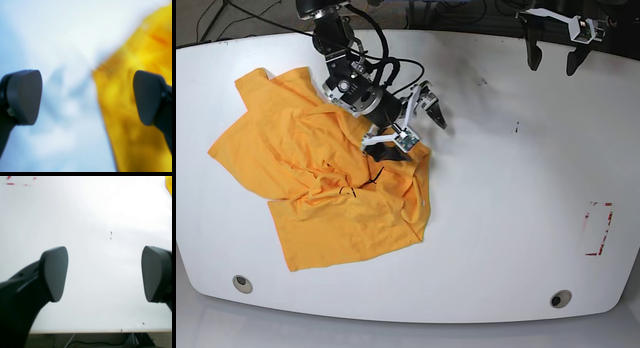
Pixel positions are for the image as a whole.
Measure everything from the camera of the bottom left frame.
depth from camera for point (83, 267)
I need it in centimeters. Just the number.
24.4
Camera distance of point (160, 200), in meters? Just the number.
0.313
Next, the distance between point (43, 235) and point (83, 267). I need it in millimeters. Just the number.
117
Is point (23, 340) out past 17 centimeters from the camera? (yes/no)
No
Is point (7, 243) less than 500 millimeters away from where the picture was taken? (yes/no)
Yes
